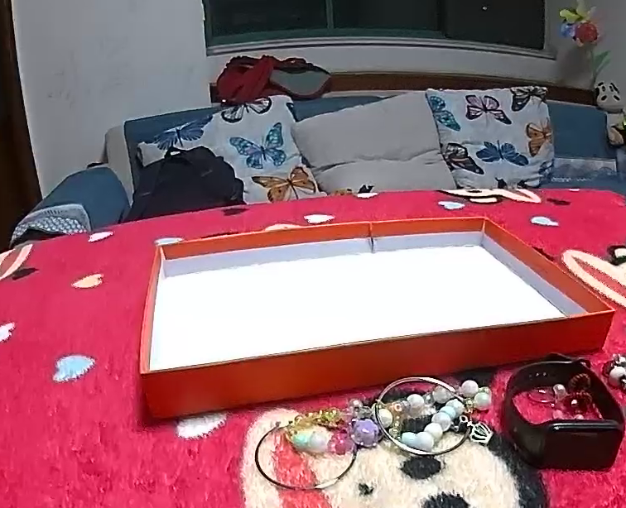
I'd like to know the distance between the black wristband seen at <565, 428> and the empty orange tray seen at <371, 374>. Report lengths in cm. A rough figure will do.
11 cm.
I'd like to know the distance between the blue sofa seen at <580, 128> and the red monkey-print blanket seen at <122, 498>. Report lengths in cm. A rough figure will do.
256 cm.
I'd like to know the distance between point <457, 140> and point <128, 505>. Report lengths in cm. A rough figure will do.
201 cm.
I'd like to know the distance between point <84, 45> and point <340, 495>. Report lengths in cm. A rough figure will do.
215 cm.
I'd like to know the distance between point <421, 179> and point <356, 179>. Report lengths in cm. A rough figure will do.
26 cm.
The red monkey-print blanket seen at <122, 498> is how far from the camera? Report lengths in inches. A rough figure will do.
8 in.
